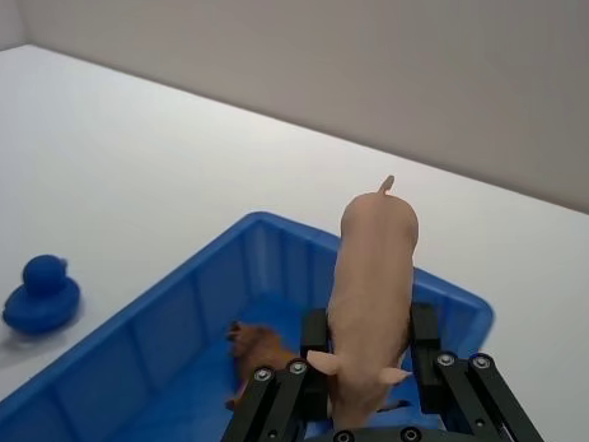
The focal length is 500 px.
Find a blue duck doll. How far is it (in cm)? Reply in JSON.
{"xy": [42, 294], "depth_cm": 34.2}
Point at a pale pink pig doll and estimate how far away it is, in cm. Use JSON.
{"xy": [374, 270], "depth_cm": 16.8}
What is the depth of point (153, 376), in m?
0.298
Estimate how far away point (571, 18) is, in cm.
43.0
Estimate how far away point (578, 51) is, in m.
0.440
